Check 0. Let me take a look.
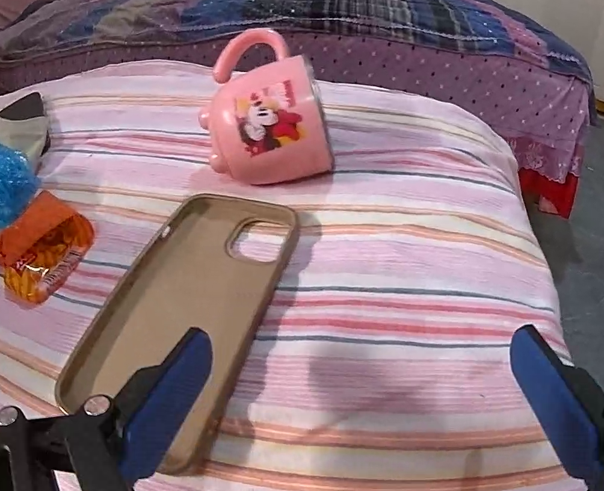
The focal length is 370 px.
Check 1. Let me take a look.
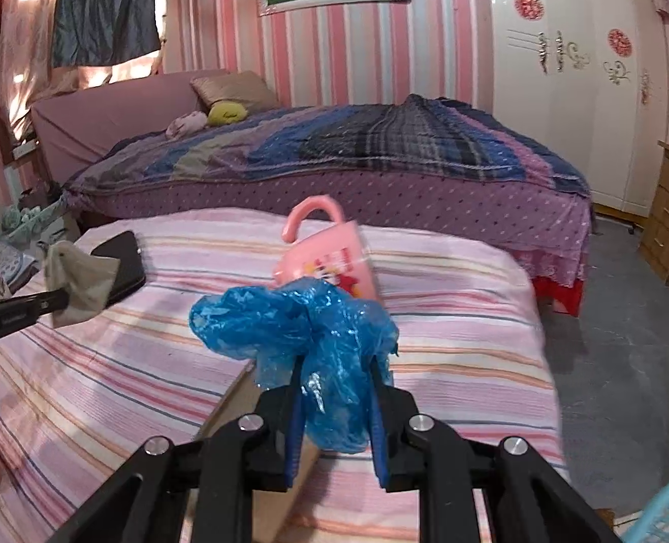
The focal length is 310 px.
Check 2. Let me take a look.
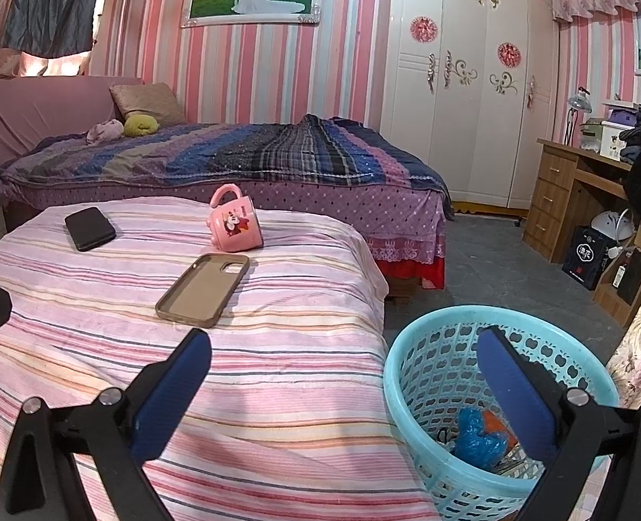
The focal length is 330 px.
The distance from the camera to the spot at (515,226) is 87.7 inches.
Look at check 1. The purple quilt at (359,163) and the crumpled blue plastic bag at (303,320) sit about 27.5 inches from each other.
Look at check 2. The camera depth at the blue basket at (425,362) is 13.8 inches.
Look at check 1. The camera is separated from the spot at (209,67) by 88.9 inches.
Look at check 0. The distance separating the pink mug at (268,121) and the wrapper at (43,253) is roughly 6.2 inches.
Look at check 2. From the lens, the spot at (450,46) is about 73.8 inches away.
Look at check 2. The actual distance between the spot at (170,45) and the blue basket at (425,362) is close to 130.3 inches.
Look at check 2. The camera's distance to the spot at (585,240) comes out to 54.6 inches.
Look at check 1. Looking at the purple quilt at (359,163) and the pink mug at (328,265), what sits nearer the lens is the pink mug.
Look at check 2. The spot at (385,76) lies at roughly 78.8 inches from the camera.
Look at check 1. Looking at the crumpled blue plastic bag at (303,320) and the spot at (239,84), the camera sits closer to the crumpled blue plastic bag at (303,320).
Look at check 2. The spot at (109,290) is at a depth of 13.8 inches.
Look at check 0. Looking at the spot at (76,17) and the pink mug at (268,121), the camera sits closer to the pink mug at (268,121).
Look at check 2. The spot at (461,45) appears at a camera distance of 73.4 inches.
